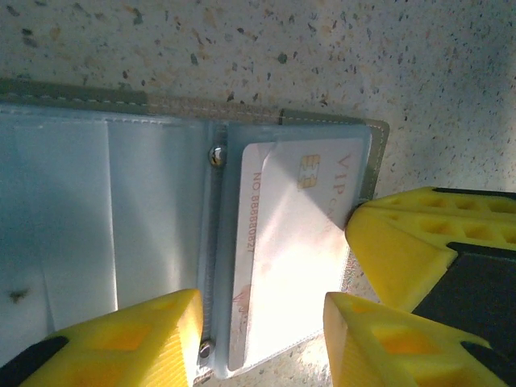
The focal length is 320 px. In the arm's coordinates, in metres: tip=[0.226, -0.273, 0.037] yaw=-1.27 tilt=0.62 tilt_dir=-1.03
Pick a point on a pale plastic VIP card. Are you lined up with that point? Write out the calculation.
Pale plastic VIP card: at (298, 185)
Where the gripper would land if it went straight down: (238, 285)
Offset right in the image: about 0.023 m
Offset up in the image: about 0.031 m
Image right, in the arm's axes = (cos(yaw), sin(yaw)) = (cos(-1.27), sin(-1.27)) = (0.296, -0.955)
Image up, in the arm's axes = (-sin(yaw), cos(yaw)) = (0.955, 0.296)
Move = offset right * image right + offset up * image up = 0.023 * (0.296, -0.955) + 0.031 * (0.955, 0.296) = (0.036, -0.013) m
New position = tip + move = (0.226, -0.273) + (0.036, -0.013) = (0.262, -0.286) m
Length of the move = sqrt(0.036^2 + (-0.013)^2) = 0.038 m
Lined up (within 0.02 m)? 0.038 >= 0.02, so no
